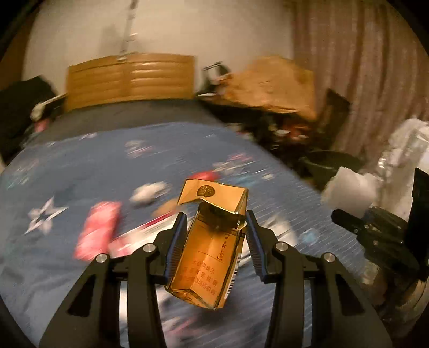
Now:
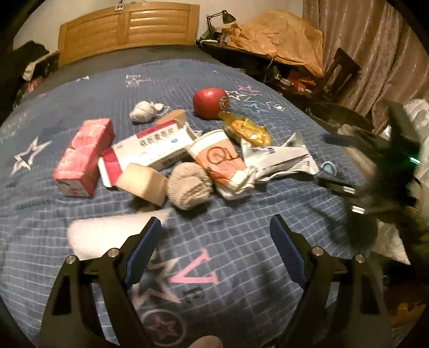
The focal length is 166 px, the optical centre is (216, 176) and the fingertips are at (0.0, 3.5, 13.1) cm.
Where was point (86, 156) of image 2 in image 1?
[101, 240]
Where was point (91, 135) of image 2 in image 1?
[104, 219]
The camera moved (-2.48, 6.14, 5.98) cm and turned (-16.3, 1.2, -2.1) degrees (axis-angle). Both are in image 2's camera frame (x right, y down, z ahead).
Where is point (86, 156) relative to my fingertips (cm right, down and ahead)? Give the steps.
In image 1: (101, 240)
Lens distortion: too large to triangulate
Estimated depth ≈ 16.1 cm
Right of the camera ≈ -16.5 cm
Down from the camera ≈ -2.6 cm
Offset = (right, down, depth) - fingertips = (-16.5, -2.6, 16.1) - (0.0, 3.5, 13.1) = (-16.5, -6.1, 3.0) cm
Between the fingers? no
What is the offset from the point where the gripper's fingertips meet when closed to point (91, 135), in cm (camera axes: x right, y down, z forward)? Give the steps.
In image 1: (104, 219)
Lens distortion: too large to triangulate
Estimated depth ≈ 18.5 cm
Right of the camera ≈ -18.2 cm
Down from the camera ≈ -6.1 cm
Offset = (right, down, depth) - fingertips = (-18.2, -6.1, 18.5) - (0.0, 3.5, 13.1) = (-18.2, -9.6, 5.4) cm
Between the fingers? no
